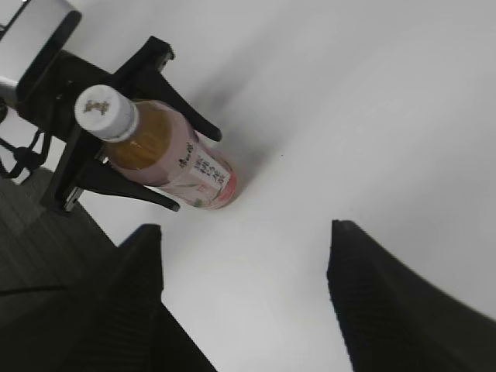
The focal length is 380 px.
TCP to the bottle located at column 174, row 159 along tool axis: 15.0 cm
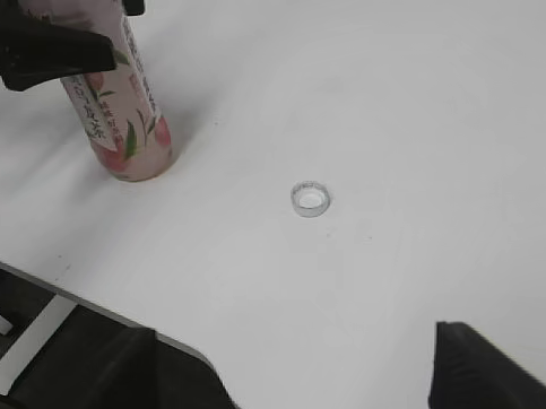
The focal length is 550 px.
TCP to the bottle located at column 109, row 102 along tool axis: 30.5 cm
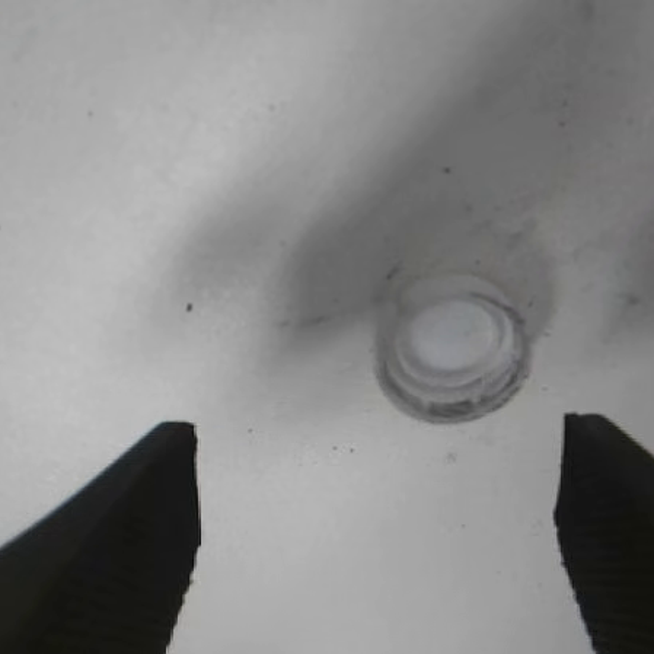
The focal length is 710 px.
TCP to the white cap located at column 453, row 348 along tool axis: 2.9 cm
